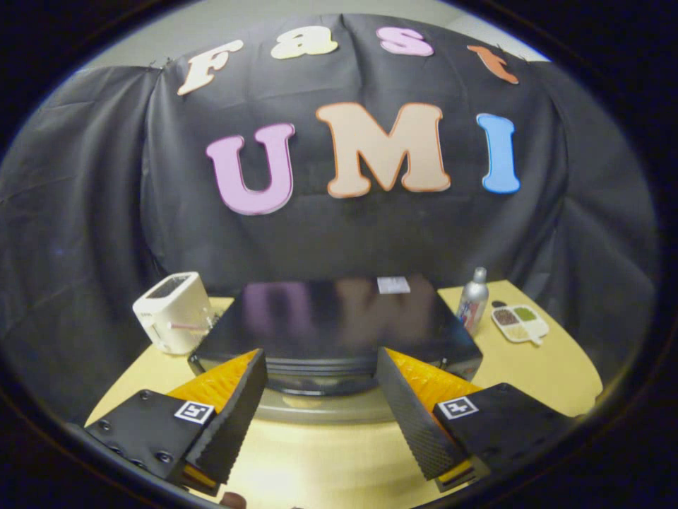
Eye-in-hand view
Find the silver bottle. Give the pixel, then the depth in millimeters. (Use "unknown" if it's out of view.)

column 472, row 300, 432 mm

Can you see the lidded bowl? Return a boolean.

false

Give the pixel coordinates of a black toaster oven. (Use "unknown" if it's out of view.)

column 328, row 318

Give the pixel coordinates of a white toaster. (Use "unknown" if it's out of view.)

column 174, row 311

